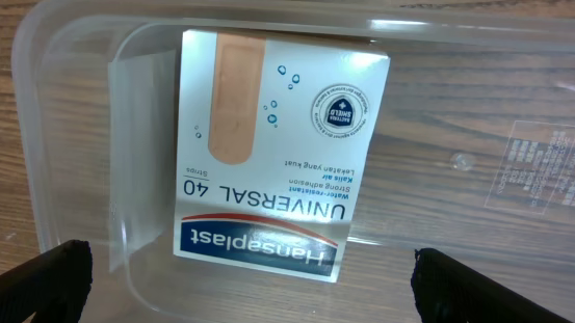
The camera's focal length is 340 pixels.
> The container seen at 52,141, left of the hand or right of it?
left
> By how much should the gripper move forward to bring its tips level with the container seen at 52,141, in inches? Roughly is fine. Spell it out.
four inches
